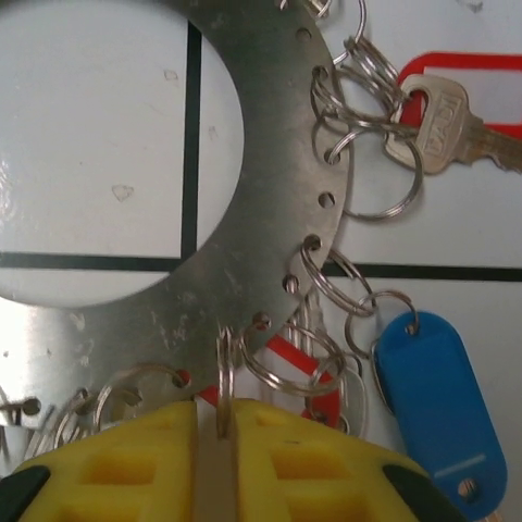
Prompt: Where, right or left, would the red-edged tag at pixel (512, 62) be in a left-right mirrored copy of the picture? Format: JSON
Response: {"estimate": "left"}

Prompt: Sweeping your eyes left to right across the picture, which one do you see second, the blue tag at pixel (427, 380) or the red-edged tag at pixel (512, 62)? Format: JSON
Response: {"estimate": "the red-edged tag"}

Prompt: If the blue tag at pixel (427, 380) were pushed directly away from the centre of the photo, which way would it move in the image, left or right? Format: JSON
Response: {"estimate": "right"}

